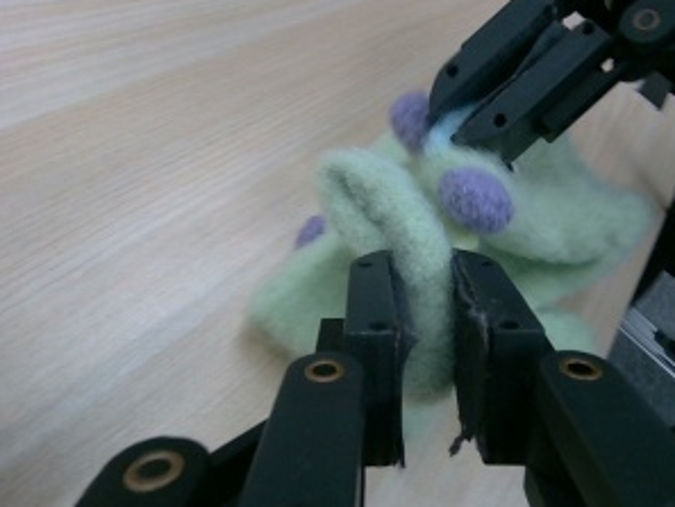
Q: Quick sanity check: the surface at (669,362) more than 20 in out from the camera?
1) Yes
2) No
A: 1)
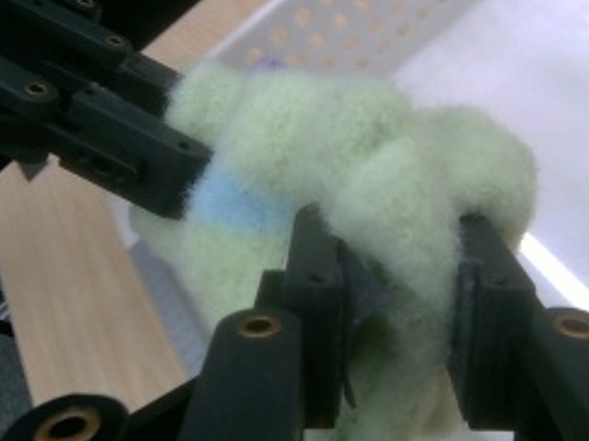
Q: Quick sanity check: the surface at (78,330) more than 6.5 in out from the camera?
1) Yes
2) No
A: 1)
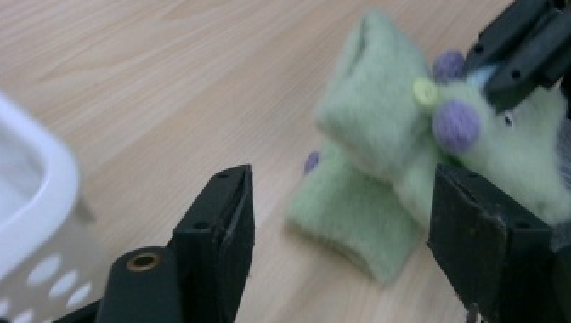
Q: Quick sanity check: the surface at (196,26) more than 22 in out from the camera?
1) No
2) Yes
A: 1)
